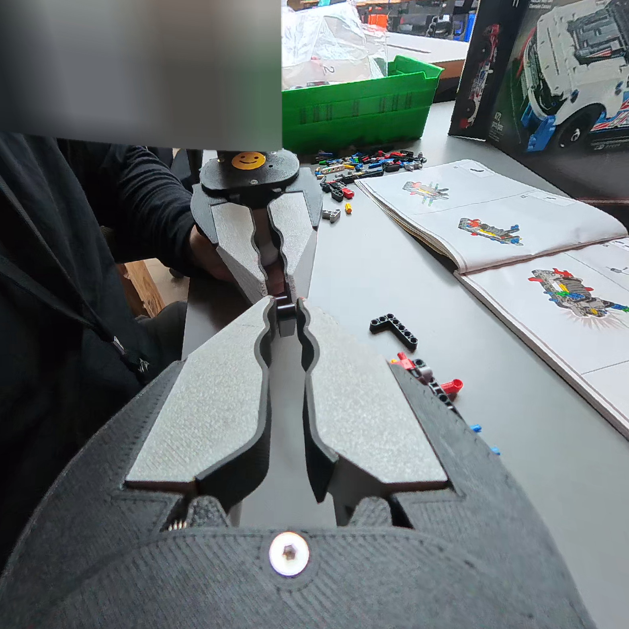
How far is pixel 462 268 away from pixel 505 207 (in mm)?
156

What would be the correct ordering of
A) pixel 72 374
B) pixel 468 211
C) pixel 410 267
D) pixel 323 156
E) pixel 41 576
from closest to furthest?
1. pixel 41 576
2. pixel 72 374
3. pixel 410 267
4. pixel 468 211
5. pixel 323 156

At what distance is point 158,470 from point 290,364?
203 mm

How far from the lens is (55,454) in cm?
20.7

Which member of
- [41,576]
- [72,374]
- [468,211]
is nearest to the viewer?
[41,576]

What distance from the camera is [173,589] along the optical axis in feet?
0.14

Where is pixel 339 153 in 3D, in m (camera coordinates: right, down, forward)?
(0.041, -0.292, 0.613)

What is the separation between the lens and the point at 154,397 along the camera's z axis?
0.259 ft

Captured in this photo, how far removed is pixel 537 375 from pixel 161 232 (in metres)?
0.38

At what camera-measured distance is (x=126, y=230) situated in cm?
40.0

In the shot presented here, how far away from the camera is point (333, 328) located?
0.11 m

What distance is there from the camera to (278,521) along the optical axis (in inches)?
7.08

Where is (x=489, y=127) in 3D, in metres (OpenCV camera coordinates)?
(0.296, -0.319, 0.604)

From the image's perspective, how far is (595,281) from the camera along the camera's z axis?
0.32m

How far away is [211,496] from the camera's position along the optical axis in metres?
0.06

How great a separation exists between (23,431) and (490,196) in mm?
547

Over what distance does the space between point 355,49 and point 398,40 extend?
28.25 inches

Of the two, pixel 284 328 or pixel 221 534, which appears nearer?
pixel 221 534

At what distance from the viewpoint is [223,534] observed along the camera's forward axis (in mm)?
49

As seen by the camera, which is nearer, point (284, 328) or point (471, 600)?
point (471, 600)

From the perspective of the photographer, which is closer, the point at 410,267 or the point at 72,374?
the point at 72,374

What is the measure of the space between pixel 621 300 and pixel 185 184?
2.759 feet

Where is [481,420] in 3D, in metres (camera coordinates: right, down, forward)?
(0.111, 0.072, 0.226)
